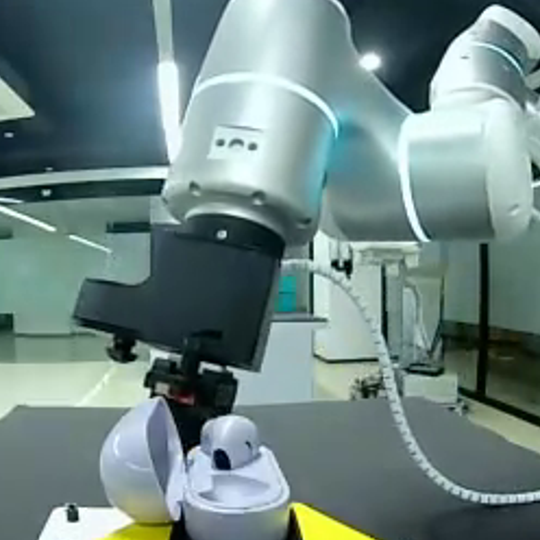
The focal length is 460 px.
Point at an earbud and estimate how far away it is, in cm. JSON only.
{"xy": [231, 436], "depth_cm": 12.4}
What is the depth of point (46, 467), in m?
0.439
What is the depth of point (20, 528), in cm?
30.4
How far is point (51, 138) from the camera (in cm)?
423.8
